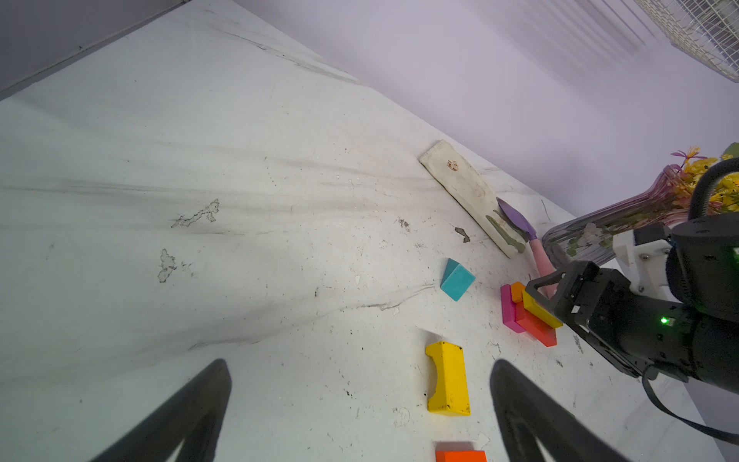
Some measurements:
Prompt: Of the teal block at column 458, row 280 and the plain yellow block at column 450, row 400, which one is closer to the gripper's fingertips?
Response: plain yellow block

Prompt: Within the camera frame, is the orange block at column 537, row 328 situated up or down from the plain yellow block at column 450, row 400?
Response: up

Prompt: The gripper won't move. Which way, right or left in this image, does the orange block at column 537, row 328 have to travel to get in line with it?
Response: left

